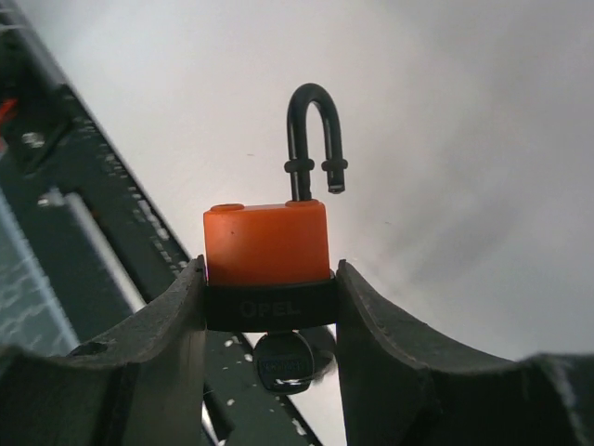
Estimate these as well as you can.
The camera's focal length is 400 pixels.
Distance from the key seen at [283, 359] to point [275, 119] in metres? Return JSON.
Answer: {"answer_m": 0.177}
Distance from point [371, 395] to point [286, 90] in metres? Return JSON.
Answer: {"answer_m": 0.222}
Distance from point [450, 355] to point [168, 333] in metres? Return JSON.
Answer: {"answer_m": 0.055}
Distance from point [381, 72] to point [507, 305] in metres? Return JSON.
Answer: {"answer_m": 0.151}
